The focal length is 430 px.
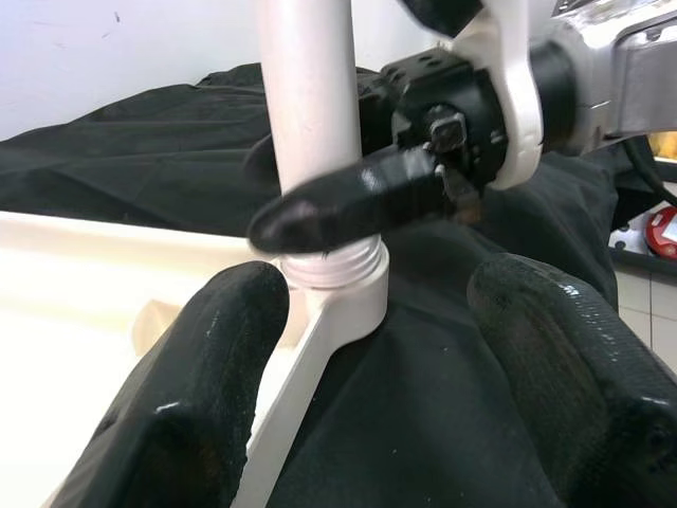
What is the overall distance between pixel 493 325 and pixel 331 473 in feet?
0.396

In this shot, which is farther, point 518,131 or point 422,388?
point 422,388

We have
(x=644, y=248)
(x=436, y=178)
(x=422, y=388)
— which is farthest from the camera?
(x=644, y=248)

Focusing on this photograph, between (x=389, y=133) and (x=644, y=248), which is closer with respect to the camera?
(x=389, y=133)

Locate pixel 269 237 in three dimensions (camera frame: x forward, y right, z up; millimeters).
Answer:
(151, -26, 6)

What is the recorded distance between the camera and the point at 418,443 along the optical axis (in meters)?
0.188

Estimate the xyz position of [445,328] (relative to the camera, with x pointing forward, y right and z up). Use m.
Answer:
(0.235, 0.056, -0.040)

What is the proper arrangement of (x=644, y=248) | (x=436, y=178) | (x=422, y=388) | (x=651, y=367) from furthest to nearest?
1. (x=644, y=248)
2. (x=422, y=388)
3. (x=436, y=178)
4. (x=651, y=367)

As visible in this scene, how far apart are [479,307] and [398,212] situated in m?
0.059

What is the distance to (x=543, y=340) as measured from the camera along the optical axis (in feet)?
0.231

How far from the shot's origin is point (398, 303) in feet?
0.832

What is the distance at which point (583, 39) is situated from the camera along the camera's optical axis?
0.510 ft

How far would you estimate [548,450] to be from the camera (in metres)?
0.070

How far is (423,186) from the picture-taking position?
0.487 ft

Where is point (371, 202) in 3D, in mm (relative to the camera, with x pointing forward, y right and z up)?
(145, 9, 18)

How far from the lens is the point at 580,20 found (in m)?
0.159

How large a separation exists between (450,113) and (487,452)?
14.1 centimetres

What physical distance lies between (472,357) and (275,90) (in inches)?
6.23

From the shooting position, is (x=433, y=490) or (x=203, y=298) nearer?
(x=203, y=298)

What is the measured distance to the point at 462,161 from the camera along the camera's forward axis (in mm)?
156

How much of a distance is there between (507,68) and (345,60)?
5.7cm

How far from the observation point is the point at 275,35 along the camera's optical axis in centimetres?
15.2

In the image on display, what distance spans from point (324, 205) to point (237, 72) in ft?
2.287
